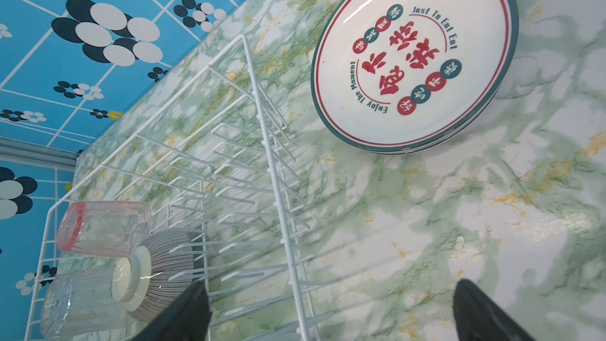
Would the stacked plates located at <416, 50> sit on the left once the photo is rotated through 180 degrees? Yes
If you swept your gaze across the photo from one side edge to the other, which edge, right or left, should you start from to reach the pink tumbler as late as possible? Right
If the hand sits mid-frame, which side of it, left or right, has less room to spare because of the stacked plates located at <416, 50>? Right
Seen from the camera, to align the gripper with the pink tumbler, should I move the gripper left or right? Left
